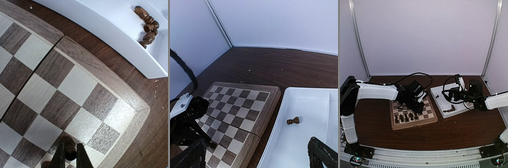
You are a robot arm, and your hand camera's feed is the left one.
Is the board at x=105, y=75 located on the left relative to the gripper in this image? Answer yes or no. No.
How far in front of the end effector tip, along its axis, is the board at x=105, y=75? Roughly 0.053 metres.
